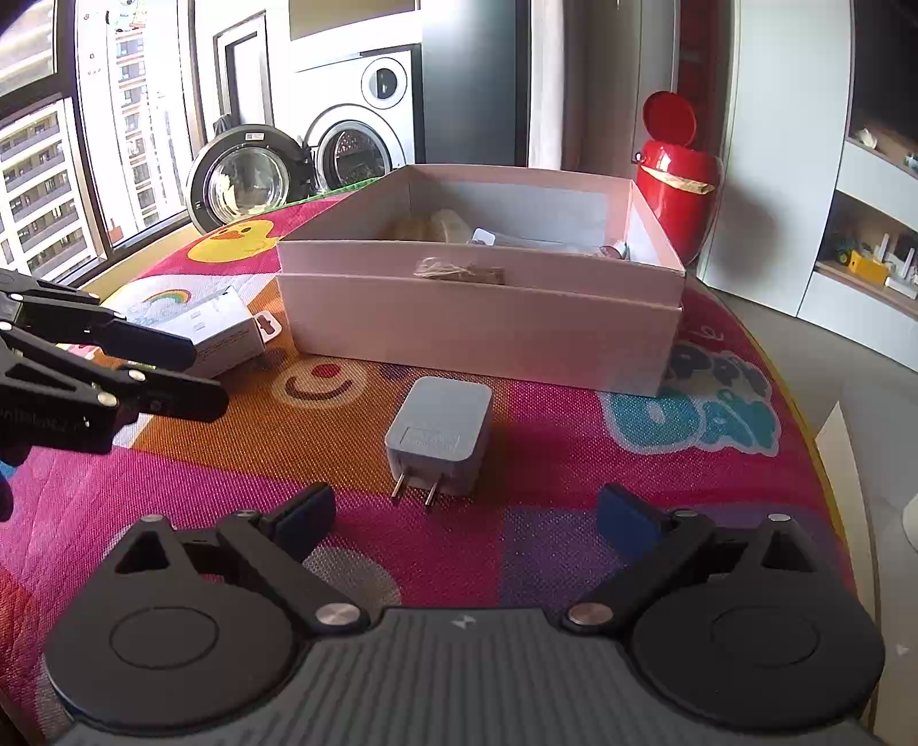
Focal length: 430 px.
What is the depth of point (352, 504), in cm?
15.7
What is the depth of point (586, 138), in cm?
118.1
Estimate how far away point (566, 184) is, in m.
0.317
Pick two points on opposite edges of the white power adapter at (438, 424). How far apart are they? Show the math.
True span ≈ 4.7 cm
Edge pixels: (426, 490), (448, 378)
Span in pixels = sqrt((448 - 426)^2 + (490 - 378)^2) = 114 px
